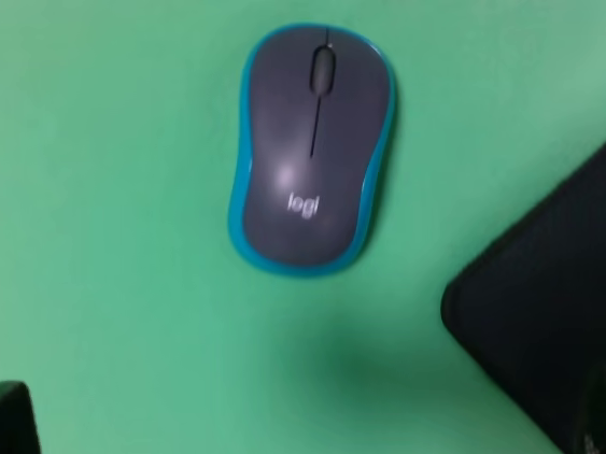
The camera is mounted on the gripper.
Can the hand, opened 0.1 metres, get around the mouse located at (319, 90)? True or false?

True

